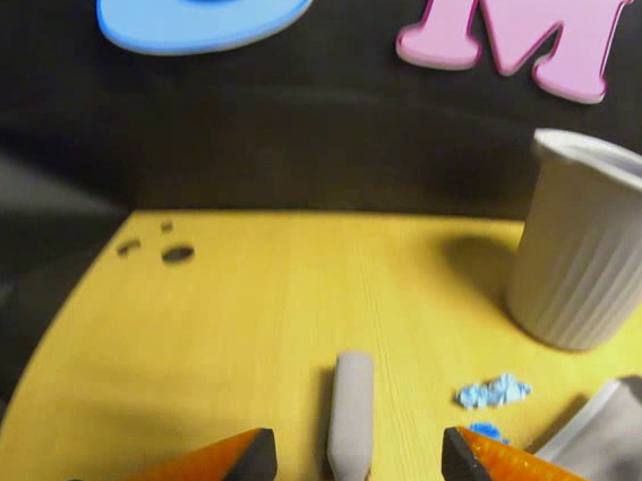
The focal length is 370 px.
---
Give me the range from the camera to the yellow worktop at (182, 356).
Approx. 363 millimeters

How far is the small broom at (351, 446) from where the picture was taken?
Approx. 224 millimeters

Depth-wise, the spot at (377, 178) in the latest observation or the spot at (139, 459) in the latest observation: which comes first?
The spot at (139, 459) in the latest observation

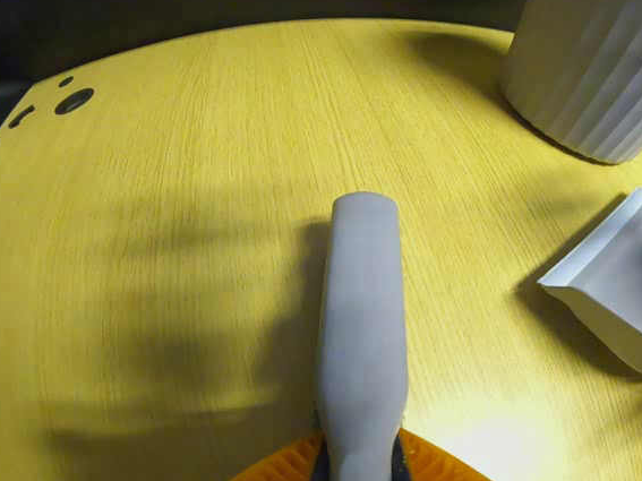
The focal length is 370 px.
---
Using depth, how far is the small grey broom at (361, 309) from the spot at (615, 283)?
Approx. 198 millimeters

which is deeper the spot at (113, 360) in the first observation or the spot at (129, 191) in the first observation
The spot at (129, 191) in the first observation

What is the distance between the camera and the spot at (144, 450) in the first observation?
Approx. 255 millimeters

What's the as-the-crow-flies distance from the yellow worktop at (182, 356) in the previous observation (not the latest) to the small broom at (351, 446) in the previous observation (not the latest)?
Approx. 226 millimeters

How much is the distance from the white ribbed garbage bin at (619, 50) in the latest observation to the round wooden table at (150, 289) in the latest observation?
Approx. 357 millimeters

